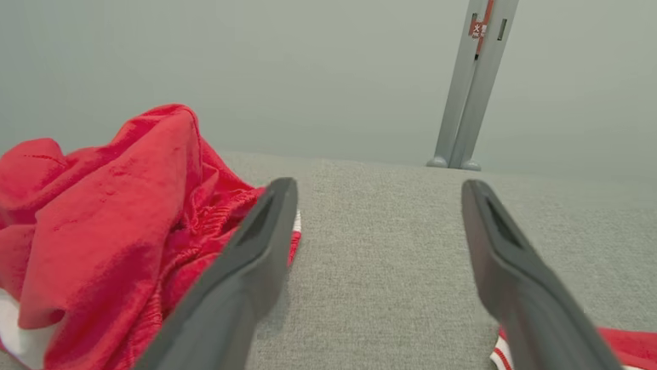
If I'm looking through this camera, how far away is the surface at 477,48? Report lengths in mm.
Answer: I'd say 663 mm.
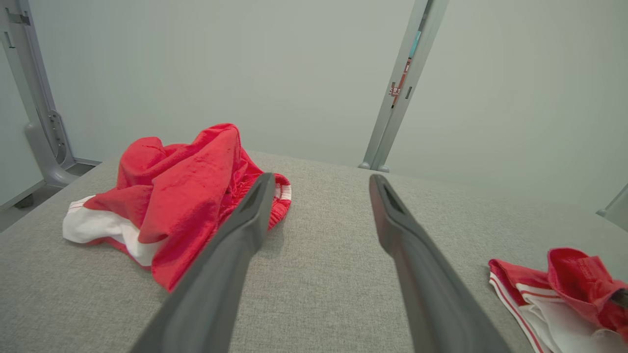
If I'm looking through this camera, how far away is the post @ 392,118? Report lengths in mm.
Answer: I'd say 713 mm.
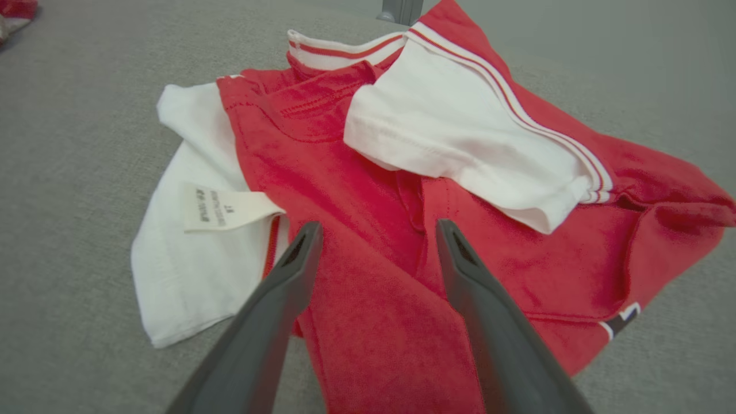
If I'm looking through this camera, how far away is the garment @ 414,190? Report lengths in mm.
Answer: I'd say 154 mm.
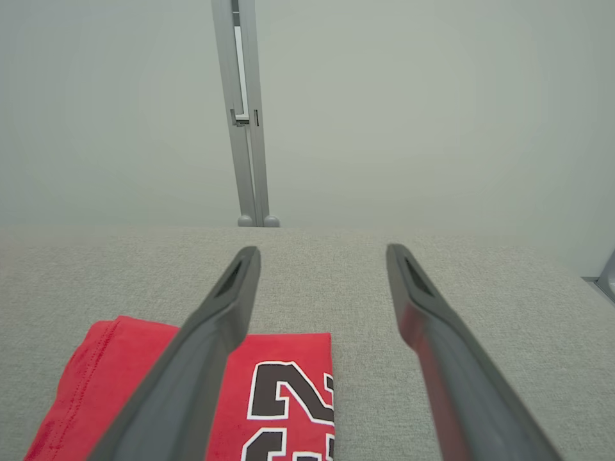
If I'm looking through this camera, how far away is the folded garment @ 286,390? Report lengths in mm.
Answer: I'd say 235 mm.
